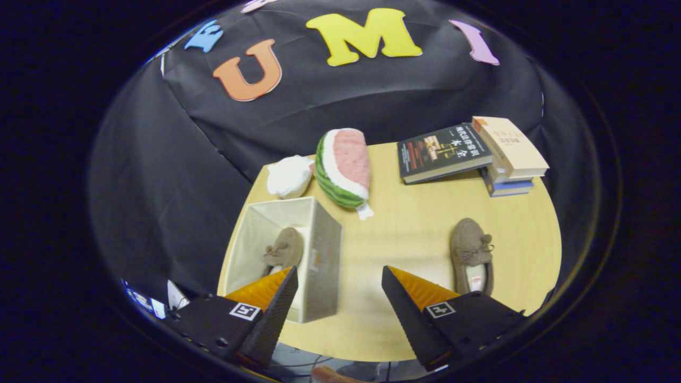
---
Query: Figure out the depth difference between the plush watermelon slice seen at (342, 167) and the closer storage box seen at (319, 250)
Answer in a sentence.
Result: The depth of the plush watermelon slice seen at (342, 167) exceeds that of the storage box seen at (319, 250) by 4.5 in.
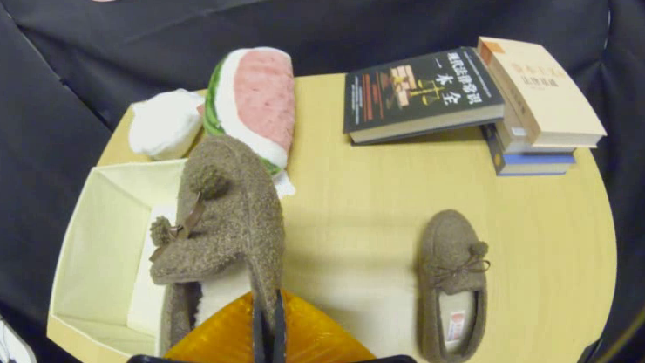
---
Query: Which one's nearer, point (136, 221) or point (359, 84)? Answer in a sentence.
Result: Looking at point (136, 221) and point (359, 84), the camera sits closer to point (136, 221).
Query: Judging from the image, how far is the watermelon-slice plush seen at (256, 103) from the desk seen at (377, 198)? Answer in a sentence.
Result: distance from the watermelon-slice plush seen at (256, 103) to the desk seen at (377, 198) is roughly 9.8 in
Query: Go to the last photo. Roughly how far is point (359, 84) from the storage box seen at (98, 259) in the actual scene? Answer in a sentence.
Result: The storage box seen at (98, 259) lies at a distance from point (359, 84) of about 22.8 in.
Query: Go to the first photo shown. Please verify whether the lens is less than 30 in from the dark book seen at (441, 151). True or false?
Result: true
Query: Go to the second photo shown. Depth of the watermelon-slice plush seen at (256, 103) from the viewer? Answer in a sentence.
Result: The watermelon-slice plush seen at (256, 103) has a depth from the camera of 15.9 in.
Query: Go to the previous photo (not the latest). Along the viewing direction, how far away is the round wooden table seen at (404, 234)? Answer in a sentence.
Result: The round wooden table seen at (404, 234) is at a depth of 15.2 in.
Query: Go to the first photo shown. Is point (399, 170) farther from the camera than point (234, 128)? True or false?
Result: false
